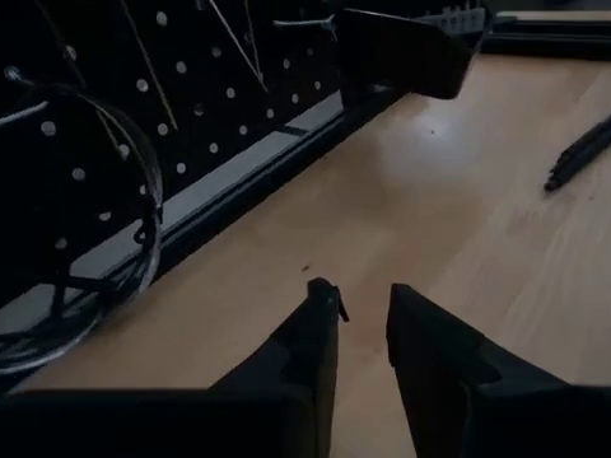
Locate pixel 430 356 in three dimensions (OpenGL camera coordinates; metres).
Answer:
(0.022, -0.023, -0.071)

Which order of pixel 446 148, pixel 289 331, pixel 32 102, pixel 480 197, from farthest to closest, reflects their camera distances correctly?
pixel 446 148
pixel 480 197
pixel 32 102
pixel 289 331

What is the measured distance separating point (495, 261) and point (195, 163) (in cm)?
22.9

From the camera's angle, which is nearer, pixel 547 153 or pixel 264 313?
pixel 264 313

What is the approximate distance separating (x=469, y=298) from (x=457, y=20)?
228 mm

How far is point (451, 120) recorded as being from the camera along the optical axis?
40.4 cm

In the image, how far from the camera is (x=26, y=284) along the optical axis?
264 millimetres

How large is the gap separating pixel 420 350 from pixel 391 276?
7.48 inches

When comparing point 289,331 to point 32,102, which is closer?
point 289,331

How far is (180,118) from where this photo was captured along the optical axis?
306 mm

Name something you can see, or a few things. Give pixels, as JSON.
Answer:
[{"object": "thin wire ring", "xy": [52, 255]}]

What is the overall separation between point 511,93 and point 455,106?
0.197 feet

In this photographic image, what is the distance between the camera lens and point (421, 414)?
0.077m

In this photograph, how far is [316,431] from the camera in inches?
2.40

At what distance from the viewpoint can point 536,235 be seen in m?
0.262

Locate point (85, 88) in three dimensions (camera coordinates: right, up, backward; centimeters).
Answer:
(-13.4, 8.6, -25.6)

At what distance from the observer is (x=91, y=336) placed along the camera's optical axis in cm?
27.9

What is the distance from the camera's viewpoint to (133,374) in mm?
247
